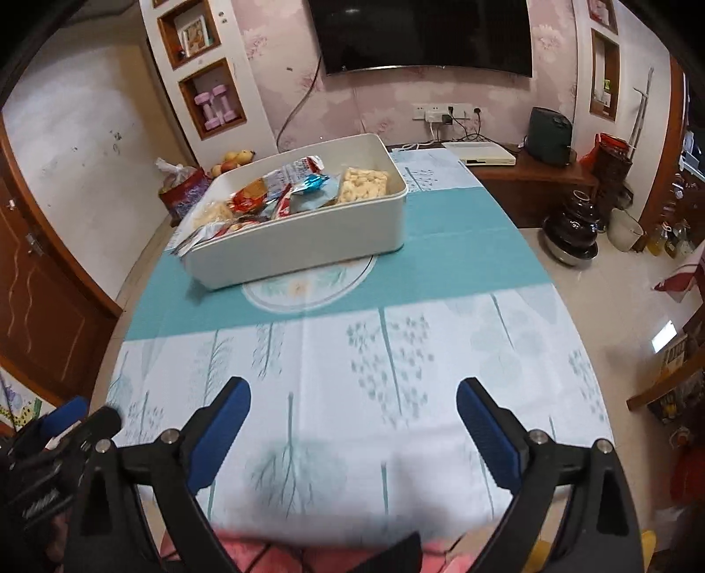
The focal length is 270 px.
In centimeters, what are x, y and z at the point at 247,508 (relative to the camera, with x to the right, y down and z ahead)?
(-9.7, 18.9, 18.1)

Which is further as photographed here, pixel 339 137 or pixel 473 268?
pixel 339 137

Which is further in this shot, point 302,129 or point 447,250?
point 302,129

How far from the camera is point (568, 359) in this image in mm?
208

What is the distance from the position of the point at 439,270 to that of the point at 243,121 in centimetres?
132.1

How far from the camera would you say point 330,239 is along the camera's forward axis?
315 millimetres

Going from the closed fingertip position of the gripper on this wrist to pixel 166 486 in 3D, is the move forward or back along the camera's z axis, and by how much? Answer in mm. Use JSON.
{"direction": "back", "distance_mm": 85}

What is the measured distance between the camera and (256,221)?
1.108 ft

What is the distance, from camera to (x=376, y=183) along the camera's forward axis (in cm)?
31.9

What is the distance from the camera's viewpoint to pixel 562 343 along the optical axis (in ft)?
0.723

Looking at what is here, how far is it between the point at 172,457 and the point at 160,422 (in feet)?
0.938

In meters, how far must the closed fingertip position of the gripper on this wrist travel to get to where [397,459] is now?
0.120

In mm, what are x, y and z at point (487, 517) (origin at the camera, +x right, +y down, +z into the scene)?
(109, 173, 146)

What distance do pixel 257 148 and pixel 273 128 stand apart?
0.507 ft

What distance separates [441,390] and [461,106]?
1.500 m

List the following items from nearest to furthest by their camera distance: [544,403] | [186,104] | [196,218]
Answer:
[544,403] → [196,218] → [186,104]

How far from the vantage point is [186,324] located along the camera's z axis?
1.110 feet

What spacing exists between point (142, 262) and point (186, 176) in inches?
53.94

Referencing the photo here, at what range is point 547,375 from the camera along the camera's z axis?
0.677 feet

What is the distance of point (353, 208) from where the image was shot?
0.279 metres

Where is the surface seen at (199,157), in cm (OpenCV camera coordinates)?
(-84.7, -80.9, 115.1)

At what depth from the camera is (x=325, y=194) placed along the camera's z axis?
0.345 metres

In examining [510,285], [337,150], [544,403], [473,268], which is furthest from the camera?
[337,150]

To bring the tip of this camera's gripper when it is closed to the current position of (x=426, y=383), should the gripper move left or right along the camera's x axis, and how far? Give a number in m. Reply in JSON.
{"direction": "right", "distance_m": 0.066}

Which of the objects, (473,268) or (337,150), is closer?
(473,268)

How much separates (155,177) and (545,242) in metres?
3.161

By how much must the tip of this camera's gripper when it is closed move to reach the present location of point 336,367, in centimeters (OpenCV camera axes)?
(-1.8, 2.7, 13.1)
